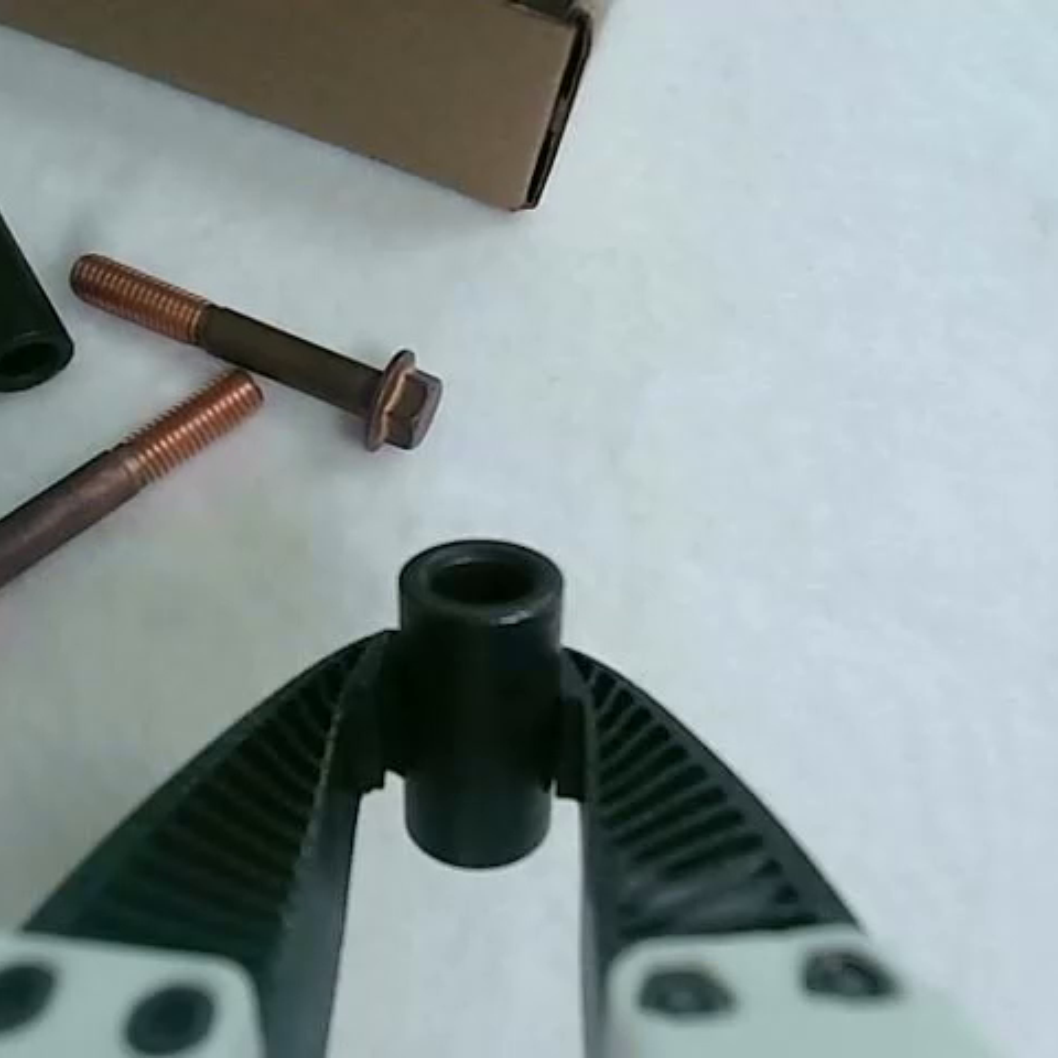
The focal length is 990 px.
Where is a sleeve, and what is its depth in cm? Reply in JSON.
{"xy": [474, 708], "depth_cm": 12.1}
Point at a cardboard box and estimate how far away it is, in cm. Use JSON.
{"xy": [336, 78], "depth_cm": 19.1}
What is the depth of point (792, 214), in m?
0.234
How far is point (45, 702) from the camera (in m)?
0.173
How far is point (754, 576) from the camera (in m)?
0.203
